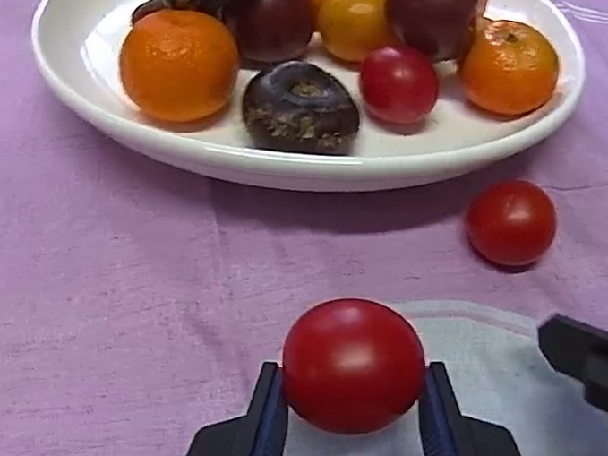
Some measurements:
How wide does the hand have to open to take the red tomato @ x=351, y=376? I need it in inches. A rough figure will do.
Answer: 1
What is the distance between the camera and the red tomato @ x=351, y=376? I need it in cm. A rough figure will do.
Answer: 11
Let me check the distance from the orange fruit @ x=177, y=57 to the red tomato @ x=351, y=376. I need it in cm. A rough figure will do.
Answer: 13
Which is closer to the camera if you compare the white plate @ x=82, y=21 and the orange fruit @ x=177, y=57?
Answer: orange fruit
